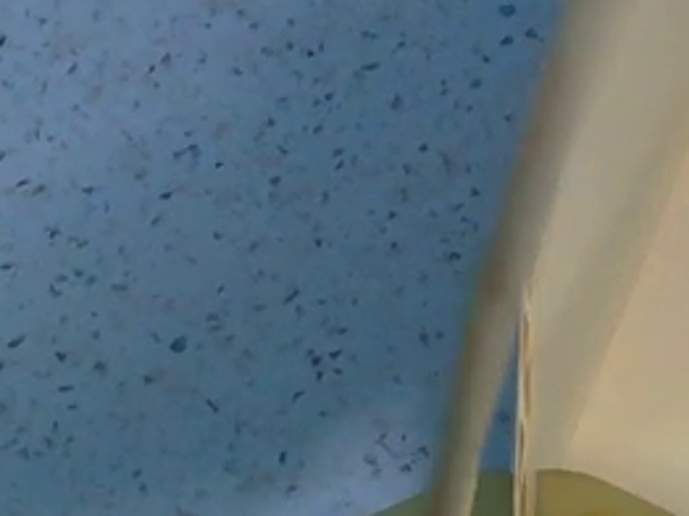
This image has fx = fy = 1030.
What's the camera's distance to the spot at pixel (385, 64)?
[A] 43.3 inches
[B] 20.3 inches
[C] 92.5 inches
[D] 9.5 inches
D
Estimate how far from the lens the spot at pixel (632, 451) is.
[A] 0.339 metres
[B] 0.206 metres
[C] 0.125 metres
B
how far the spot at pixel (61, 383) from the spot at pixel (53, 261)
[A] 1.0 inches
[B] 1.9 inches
A
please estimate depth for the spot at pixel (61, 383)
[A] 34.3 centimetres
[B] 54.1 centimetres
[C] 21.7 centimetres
C
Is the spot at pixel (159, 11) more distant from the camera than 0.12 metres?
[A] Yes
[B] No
A
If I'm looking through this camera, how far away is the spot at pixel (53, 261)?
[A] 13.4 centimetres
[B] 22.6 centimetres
B
